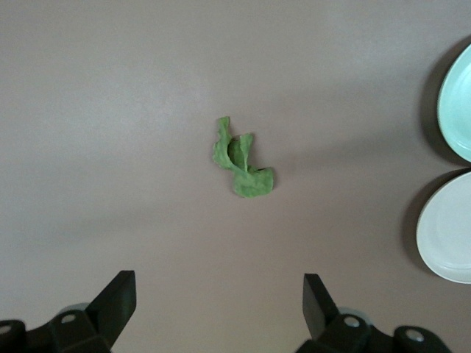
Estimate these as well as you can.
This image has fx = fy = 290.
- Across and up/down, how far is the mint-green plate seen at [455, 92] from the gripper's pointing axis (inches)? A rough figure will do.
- right by 13 in, up by 7 in
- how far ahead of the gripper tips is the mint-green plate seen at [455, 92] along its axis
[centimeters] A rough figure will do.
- approximately 26 cm
